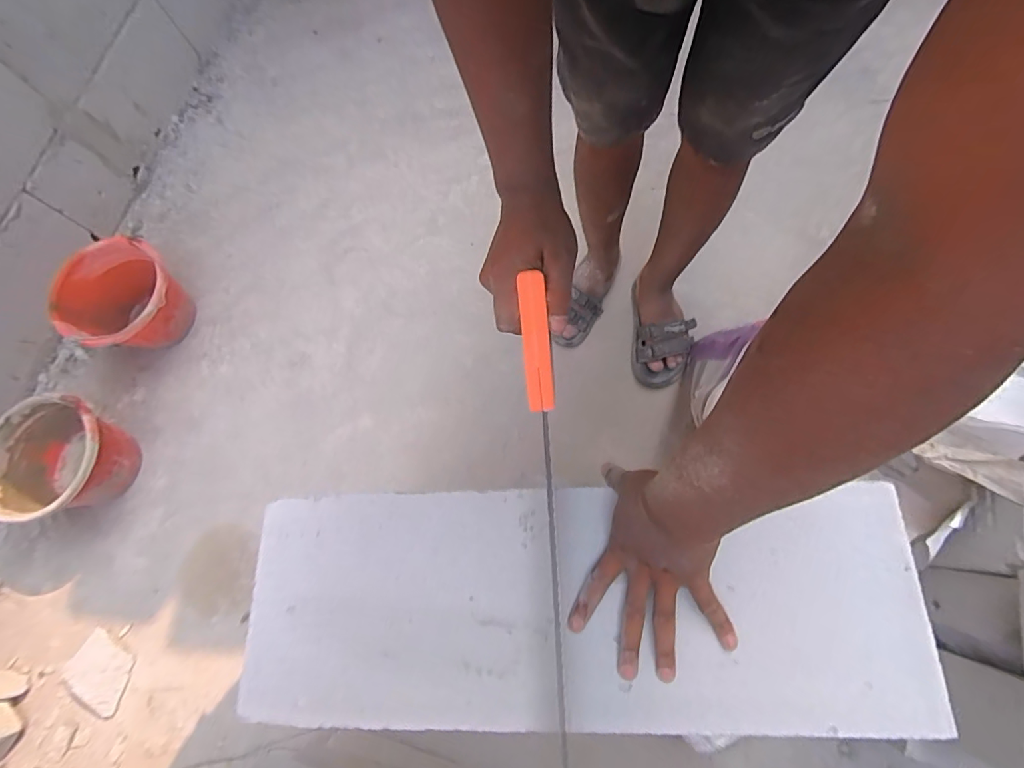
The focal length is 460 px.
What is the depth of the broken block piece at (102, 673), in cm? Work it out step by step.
Opposite edges: (124, 648), (78, 702)
Physical size ~ 14.0 cm
Size in pixels = sqrt((124 - 78)**2 + (702 - 648)**2) = 71 px
Distance from the camera = focal length * physical size / size in pixels = 460 * 14.0 / 71 = 90.7 cm
